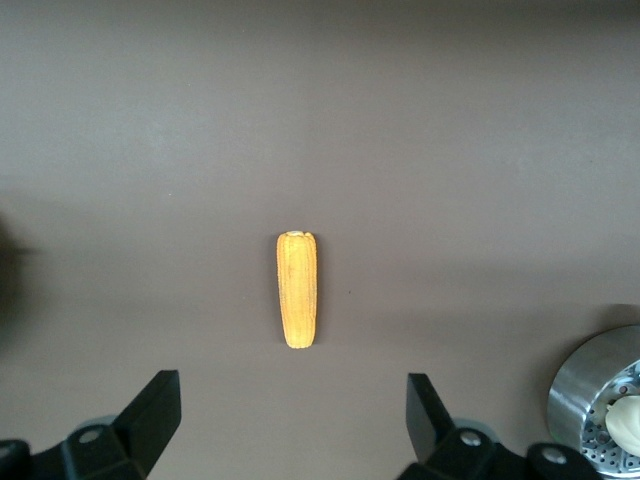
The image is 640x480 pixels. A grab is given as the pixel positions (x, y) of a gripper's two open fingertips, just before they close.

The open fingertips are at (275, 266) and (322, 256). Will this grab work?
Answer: Yes

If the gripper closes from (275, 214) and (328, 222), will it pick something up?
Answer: No

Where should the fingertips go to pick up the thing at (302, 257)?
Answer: [[273, 289], [324, 288]]

